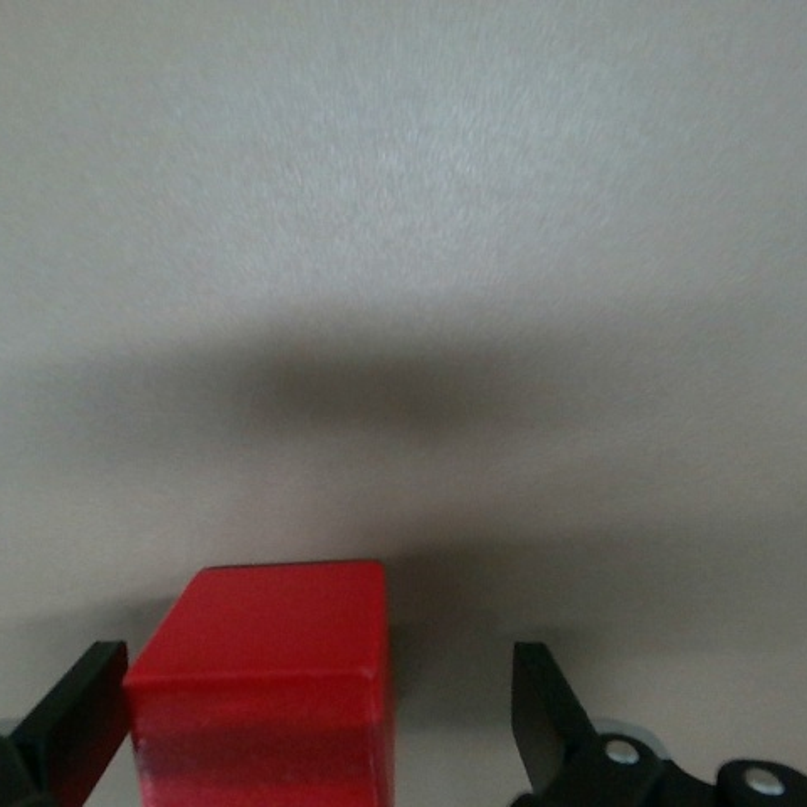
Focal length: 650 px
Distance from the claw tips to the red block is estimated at 0.04 meters.
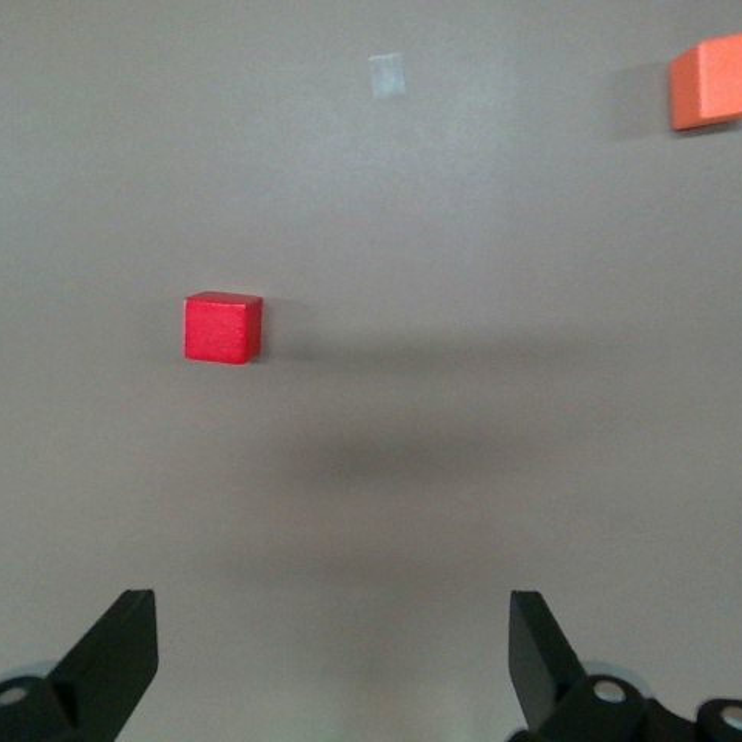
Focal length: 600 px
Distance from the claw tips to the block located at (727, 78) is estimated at 0.43 meters.
